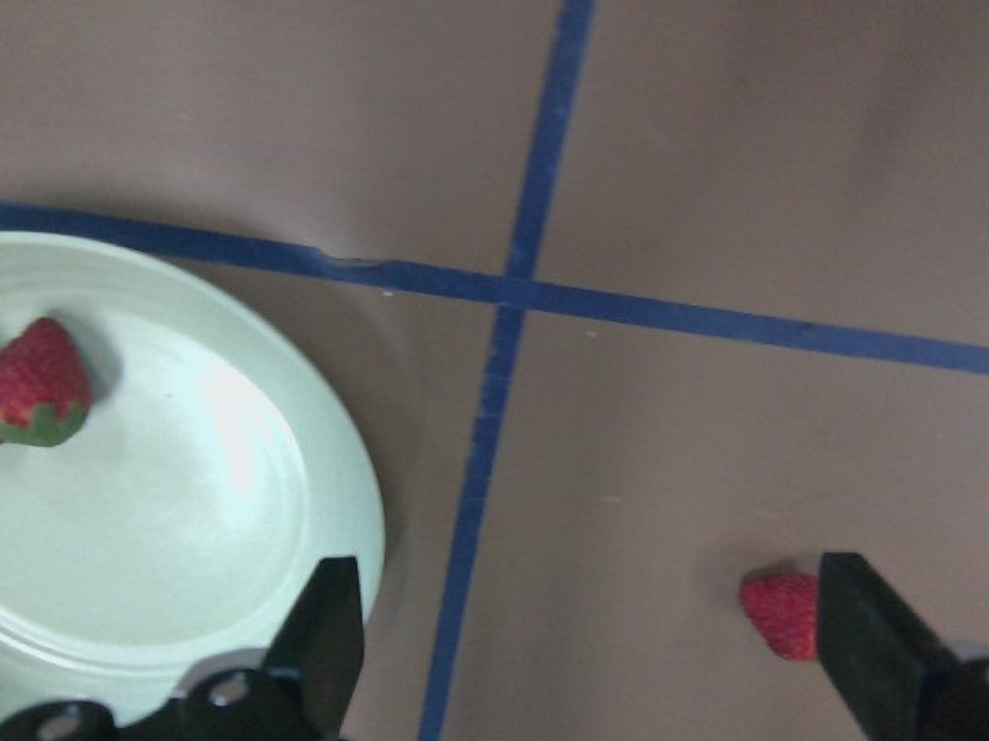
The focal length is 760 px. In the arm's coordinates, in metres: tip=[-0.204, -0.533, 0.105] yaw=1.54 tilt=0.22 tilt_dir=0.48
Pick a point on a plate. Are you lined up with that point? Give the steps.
Plate: pixel (164, 535)
Going straight down, the gripper lands at: (538, 381)
Offset right in the image ≈ -0.128 m
Offset up in the image ≈ -0.044 m
Image right, in the arm's axes = (cos(yaw), sin(yaw)) = (cos(1.54), sin(1.54)) = (0.031, 1.000)
Image up, in the arm's axes = (-sin(yaw), cos(yaw)) = (-1.000, 0.031)
Move = offset right × image right + offset up × image up = -0.128 × (0.031, 1.000) + (-0.044) × (-1.000, 0.031) = (0.040, -0.129) m
Target = tip + move = (-0.204, -0.533) + (0.040, -0.129) = (-0.164, -0.662) m
Length of the move = √(0.040² + (-0.129)²) = 0.135 m
Lined up (within 0.02 m)? 0.135 ≥ 0.02, so no
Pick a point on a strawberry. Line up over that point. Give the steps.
Strawberry: pixel (44, 385)
Going straight down, the gripper lands at: (538, 381)
Offset right in the image ≈ -0.147 m
Offset up in the image ≈ 0.015 m
Image right, in the arm's axes = (cos(yaw), sin(yaw)) = (cos(1.54), sin(1.54)) = (0.031, 1.000)
Image up, in the arm's axes = (-sin(yaw), cos(yaw)) = (-1.000, 0.031)
Move = offset right × image right + offset up × image up = -0.147 × (0.031, 1.000) + 0.015 × (-1.000, 0.031) = (-0.020, -0.147) m
Target = tip + move = (-0.204, -0.533) + (-0.020, -0.147) = (-0.224, -0.680) m
Length of the move = √((-0.020)² + (-0.147)²) = 0.148 m
Already lined up (within 0.02 m)? 0.148 ≥ 0.02, so no
